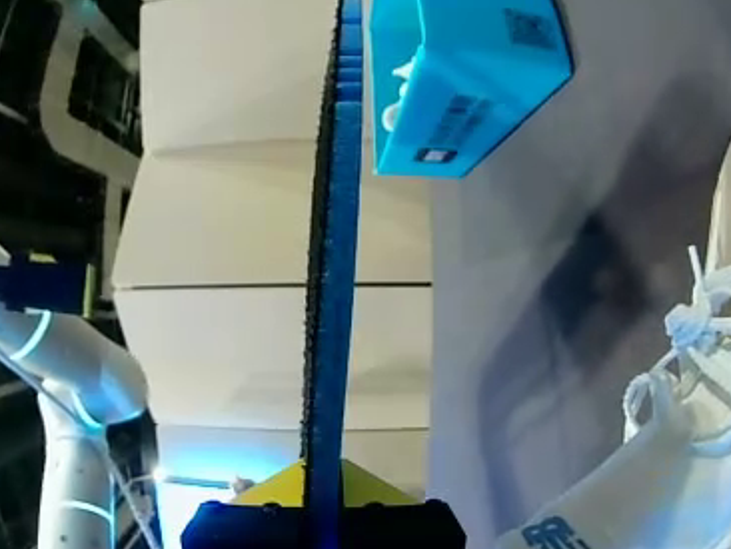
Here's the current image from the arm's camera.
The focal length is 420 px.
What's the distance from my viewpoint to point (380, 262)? 1.65 m
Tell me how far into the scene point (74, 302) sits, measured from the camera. 0.15 m
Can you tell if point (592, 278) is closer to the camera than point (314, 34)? Yes
